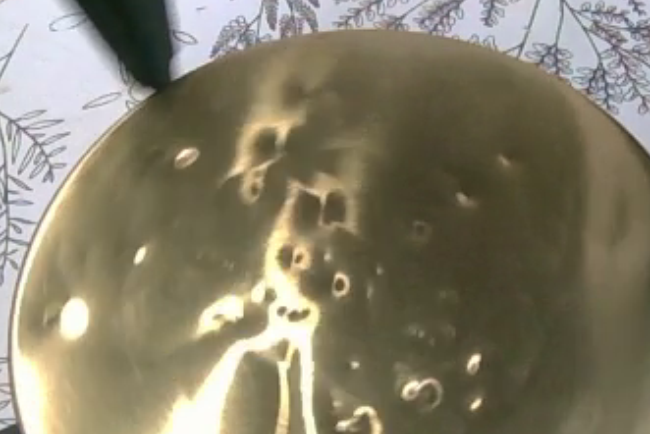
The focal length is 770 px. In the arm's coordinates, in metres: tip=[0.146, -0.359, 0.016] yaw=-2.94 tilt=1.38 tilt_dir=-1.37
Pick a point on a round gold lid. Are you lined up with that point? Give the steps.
Round gold lid: pixel (364, 313)
Going straight down, the gripper lands at: (370, 383)
Error right in the image: about 0.000 m
Error up in the image: about -0.016 m (measured in the arm's xy plane; from this camera angle, the point appears above the landing spot)
Image right, in the arm's axes = (cos(yaw), sin(yaw)) = (cos(-2.94), sin(-2.94)) = (-0.980, -0.200)
Image up, in the arm's axes = (-sin(yaw), cos(yaw)) = (0.200, -0.980)
Move = error right * image right + error up * image up = 0.000 * (-0.980, -0.200) + (-0.016) * (0.200, -0.980) = (-0.003, 0.016) m
Goal = tip + move = (0.146, -0.359) + (-0.003, 0.016) = (0.143, -0.343) m
Distance to move = sqrt((-0.003)^2 + 0.016^2) = 0.016 m
Lined up (within 0.02 m)? 0.016 < 0.02, so yes
